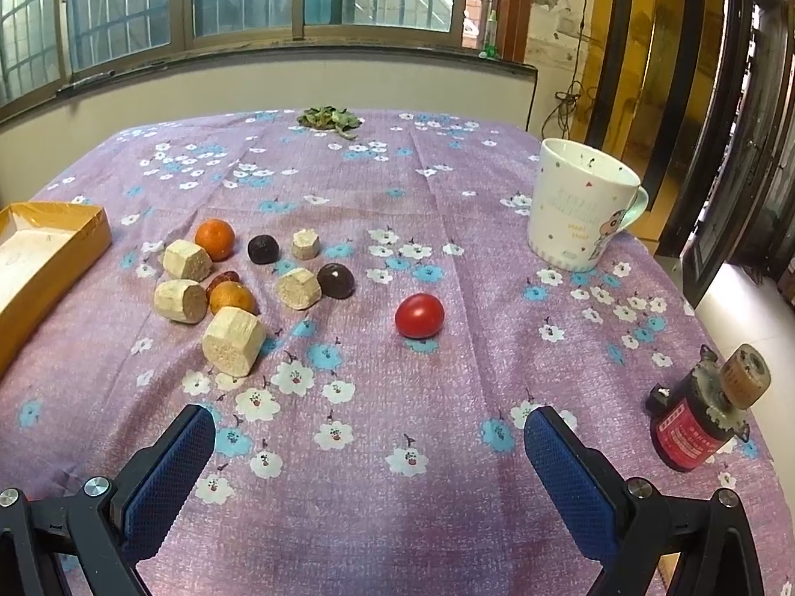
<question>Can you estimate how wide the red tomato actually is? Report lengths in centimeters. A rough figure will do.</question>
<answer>Roughly 3 centimetres.</answer>
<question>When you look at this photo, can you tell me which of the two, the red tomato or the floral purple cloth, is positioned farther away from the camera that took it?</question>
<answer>The red tomato is deeper.</answer>
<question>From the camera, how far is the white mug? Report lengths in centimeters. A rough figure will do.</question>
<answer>Its depth is about 25 centimetres.</answer>
